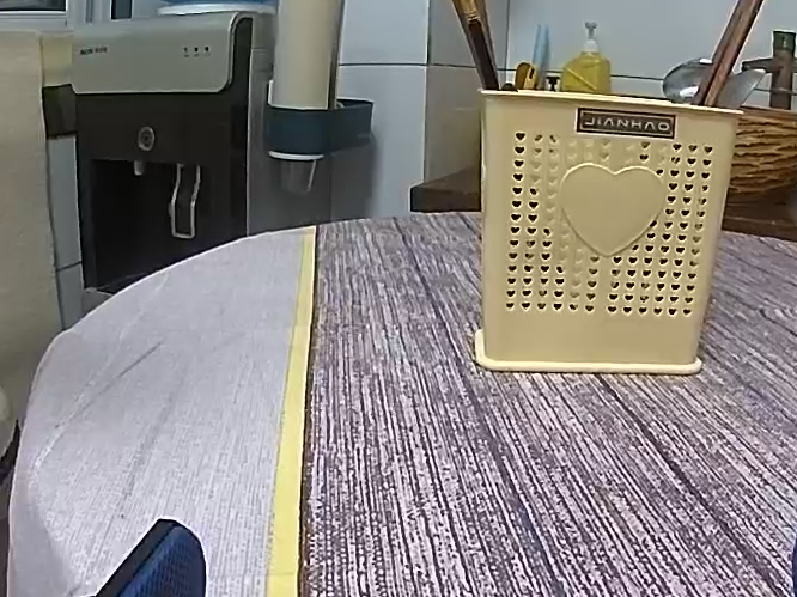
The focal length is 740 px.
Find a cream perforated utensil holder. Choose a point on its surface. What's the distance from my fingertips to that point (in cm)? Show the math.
Where the fingertips would meet: at (497, 504), depth ≈ 13.1 cm
Cream perforated utensil holder: at (600, 193), depth ≈ 38.4 cm
Ahead = object depth − fingertip depth = 38.4 − 13.1 = 25.3 cm
Right of the fingertips ≈ 5.4 cm
Down from the fingertips ≈ -9.8 cm
Total distance = √(ahead² + right² + down²) = √(25.3² + 5.4² + (-9.8)²) = 27.7 cm
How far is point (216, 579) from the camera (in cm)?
22.5
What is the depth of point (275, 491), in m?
0.28
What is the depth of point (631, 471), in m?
0.31
